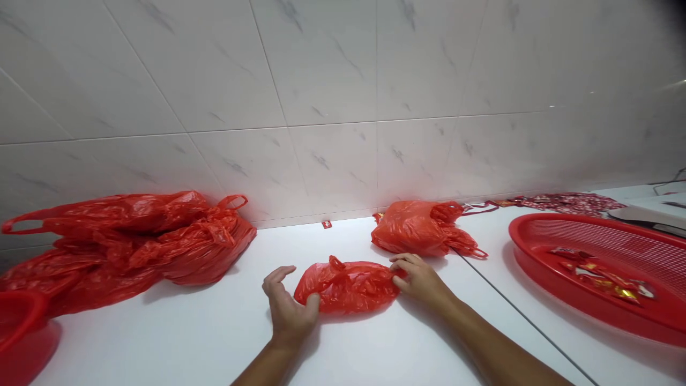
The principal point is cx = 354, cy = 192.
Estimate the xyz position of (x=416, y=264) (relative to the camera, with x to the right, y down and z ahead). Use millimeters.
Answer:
(127, 195, 346)

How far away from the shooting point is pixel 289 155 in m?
0.507

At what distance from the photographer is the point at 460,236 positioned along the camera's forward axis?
0.490m

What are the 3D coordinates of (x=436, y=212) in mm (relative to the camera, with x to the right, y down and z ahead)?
(259, 83, 530)

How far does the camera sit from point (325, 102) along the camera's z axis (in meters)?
0.435

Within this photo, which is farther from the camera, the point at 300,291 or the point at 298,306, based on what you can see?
the point at 300,291

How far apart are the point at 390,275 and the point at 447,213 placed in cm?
31.9

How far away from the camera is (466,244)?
47.2cm

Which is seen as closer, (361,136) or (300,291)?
(300,291)

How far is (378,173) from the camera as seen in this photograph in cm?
59.1

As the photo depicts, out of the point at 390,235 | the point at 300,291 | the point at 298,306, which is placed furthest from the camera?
the point at 390,235

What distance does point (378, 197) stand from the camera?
0.659 metres

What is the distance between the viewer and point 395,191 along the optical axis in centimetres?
65.6

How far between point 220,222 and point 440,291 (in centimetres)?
54.8

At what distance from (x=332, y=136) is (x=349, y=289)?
51.4 cm

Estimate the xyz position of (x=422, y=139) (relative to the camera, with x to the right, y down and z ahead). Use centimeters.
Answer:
(22.1, -22.4, 54.0)

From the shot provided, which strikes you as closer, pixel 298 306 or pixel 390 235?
pixel 298 306

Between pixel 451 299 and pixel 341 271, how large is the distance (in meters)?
0.206

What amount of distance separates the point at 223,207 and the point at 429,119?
73.5cm

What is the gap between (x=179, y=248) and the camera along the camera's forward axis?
383mm

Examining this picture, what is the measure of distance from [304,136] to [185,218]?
0.463 m

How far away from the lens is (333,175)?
22.36 inches

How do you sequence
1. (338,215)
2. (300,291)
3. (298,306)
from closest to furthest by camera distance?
(298,306) → (300,291) → (338,215)
